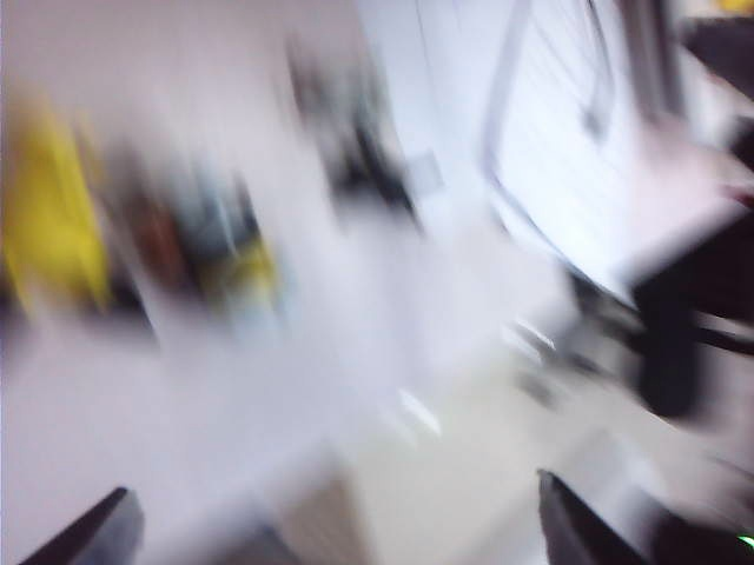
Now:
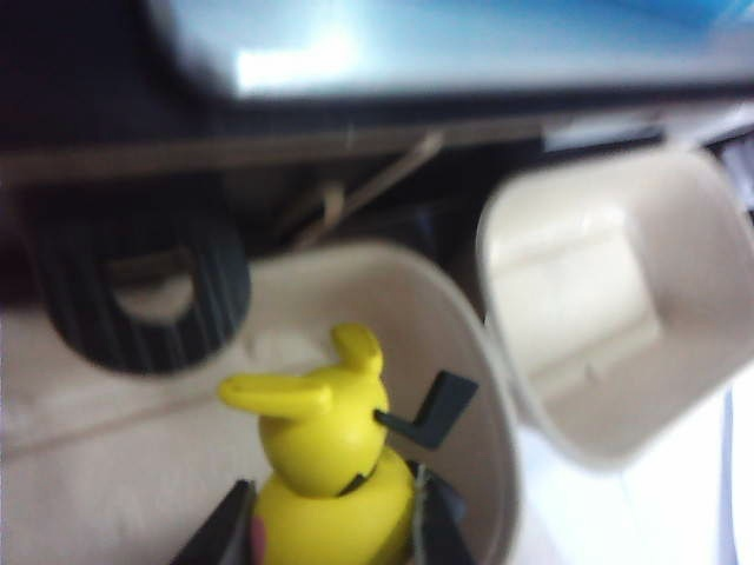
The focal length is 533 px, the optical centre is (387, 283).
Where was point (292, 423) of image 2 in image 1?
out of view
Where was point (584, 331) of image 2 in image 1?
out of view
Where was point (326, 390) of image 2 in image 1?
out of view
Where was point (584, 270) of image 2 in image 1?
out of view
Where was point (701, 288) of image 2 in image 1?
out of view
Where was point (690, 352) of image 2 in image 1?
out of view
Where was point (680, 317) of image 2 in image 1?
out of view
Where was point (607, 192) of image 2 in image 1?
out of view
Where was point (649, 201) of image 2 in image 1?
out of view
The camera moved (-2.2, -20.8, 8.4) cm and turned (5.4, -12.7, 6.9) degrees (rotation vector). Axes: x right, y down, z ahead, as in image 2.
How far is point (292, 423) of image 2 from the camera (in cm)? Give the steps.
Same point in image 1: out of view, so can't triangulate
Depth ≈ 8.2 cm
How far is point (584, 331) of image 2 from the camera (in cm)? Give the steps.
Same point in image 1: out of view, so can't triangulate
Depth ≈ 25.9 cm
